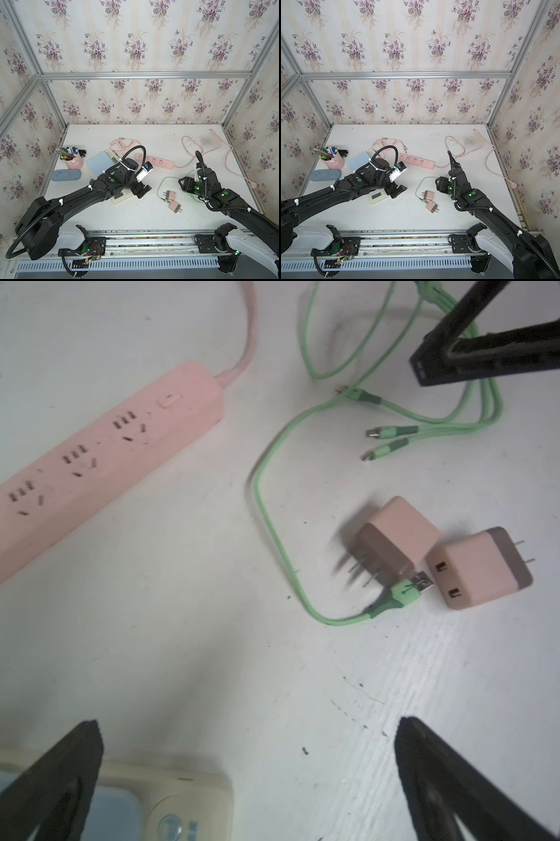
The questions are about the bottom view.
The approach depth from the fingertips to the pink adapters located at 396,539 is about 12.9 cm.
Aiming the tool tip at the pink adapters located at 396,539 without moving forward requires 9.6 cm to the right and 0.4 cm up.
